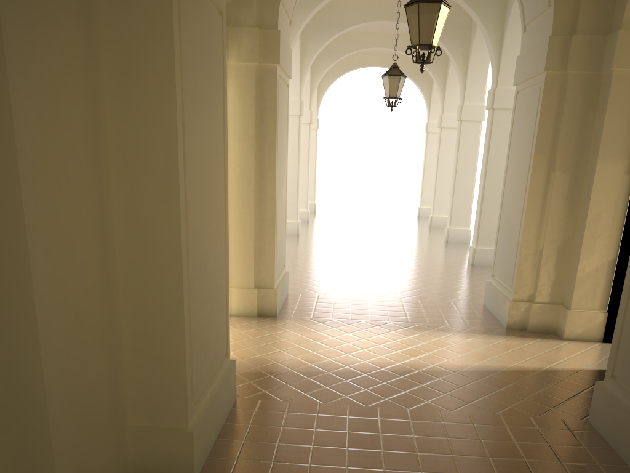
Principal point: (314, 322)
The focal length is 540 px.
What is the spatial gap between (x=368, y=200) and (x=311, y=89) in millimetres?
13797

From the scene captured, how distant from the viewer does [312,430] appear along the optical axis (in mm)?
4915

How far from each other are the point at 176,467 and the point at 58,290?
5.66ft

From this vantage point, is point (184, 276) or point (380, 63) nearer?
point (184, 276)

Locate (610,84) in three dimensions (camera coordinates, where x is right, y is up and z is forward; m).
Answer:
(3.74, 3.01, 6.82)

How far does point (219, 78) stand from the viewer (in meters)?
4.34

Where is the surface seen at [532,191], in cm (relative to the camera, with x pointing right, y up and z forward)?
(308, 185, 762)

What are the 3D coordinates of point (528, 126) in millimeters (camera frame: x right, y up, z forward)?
(3085, 2834, 7798)

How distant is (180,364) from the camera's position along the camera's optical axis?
3856 mm

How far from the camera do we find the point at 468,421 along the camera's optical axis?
204 inches

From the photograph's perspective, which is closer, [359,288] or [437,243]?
[359,288]

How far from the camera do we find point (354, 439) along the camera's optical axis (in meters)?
4.78

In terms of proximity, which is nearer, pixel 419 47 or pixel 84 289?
pixel 84 289

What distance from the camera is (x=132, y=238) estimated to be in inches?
142

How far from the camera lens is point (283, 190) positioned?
8.79m

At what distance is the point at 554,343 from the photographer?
298 inches

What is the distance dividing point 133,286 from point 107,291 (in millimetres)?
211

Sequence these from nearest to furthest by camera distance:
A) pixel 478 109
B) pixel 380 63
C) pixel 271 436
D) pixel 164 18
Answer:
1. pixel 164 18
2. pixel 271 436
3. pixel 478 109
4. pixel 380 63

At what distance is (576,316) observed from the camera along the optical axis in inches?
301

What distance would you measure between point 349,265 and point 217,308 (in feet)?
26.8

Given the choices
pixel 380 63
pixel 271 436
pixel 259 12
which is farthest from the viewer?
pixel 380 63

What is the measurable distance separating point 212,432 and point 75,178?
92.3 inches

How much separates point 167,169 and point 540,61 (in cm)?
611
